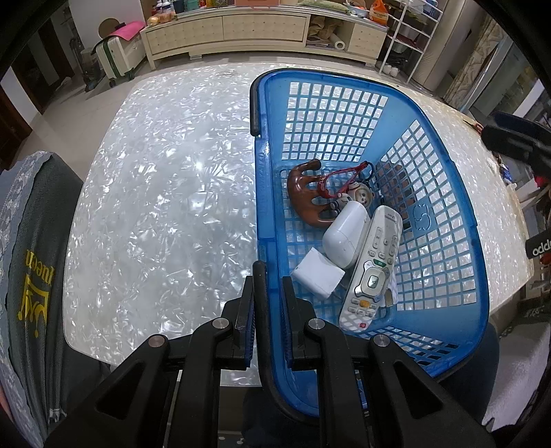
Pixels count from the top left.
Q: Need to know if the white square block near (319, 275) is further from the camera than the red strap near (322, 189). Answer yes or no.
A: no
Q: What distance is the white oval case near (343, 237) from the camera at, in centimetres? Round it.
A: The white oval case near (343, 237) sits about 20 centimetres away.
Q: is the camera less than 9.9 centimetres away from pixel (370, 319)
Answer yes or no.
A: no
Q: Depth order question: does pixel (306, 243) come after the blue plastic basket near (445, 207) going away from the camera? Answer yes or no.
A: yes
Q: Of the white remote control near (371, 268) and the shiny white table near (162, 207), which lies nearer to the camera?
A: The white remote control, I think.
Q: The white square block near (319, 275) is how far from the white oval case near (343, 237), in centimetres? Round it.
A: Estimated: 5 centimetres.
